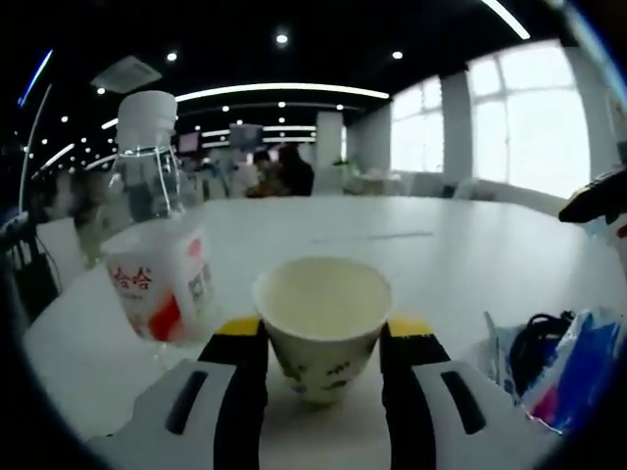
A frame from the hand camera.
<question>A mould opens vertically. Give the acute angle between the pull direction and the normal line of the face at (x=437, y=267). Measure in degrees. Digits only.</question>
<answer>0</answer>
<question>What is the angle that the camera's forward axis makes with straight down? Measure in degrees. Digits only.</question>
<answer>72</answer>
